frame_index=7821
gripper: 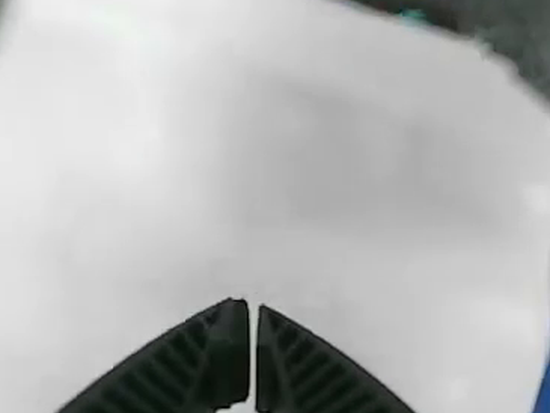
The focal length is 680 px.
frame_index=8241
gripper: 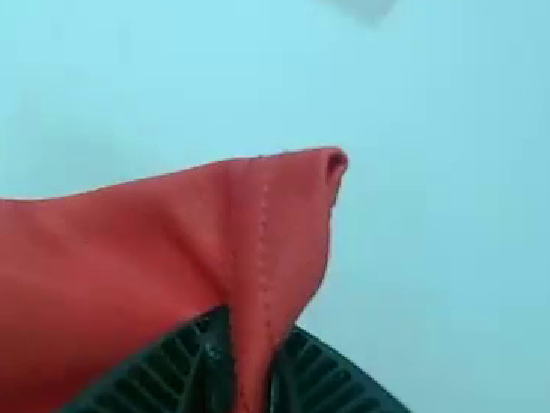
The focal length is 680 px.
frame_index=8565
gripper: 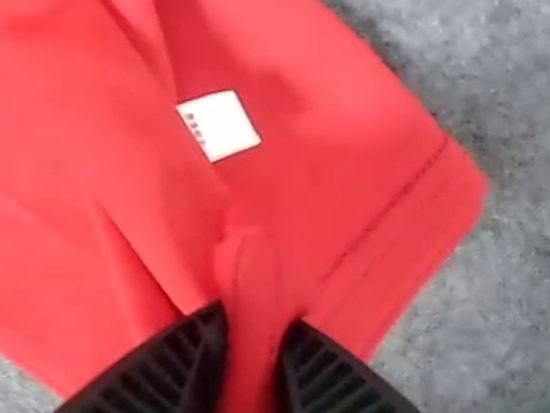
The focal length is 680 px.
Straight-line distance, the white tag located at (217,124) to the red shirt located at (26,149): 5.2 centimeters.
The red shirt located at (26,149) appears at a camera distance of 18.5 centimeters.
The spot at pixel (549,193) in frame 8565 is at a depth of 20.5 centimeters.
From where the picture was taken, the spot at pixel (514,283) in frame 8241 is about 39.0 centimeters away.
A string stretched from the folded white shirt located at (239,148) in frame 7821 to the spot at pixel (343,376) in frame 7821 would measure 10.5 centimeters.
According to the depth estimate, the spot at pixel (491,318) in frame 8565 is 21.9 centimeters from the camera.
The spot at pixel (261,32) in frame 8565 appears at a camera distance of 17.6 centimeters.
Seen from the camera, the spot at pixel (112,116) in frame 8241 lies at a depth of 37.4 centimeters.
